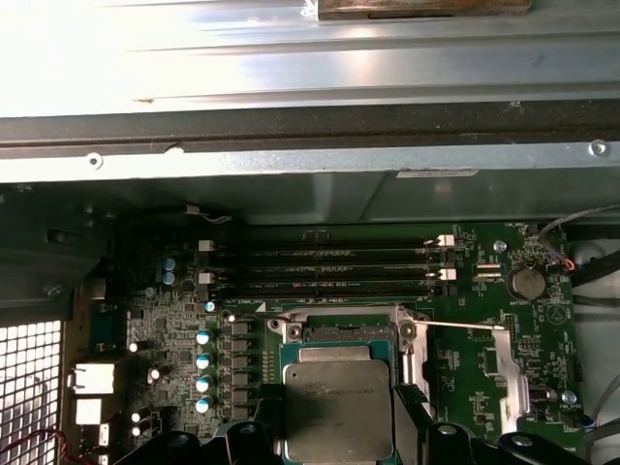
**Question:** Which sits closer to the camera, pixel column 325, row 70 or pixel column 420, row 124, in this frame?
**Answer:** pixel column 420, row 124

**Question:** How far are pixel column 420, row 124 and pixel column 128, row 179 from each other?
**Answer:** 82 mm

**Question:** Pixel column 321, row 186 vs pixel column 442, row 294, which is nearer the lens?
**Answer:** pixel column 321, row 186

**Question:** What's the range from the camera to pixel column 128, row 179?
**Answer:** 107 mm

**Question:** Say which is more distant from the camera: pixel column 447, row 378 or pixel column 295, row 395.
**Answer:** pixel column 447, row 378

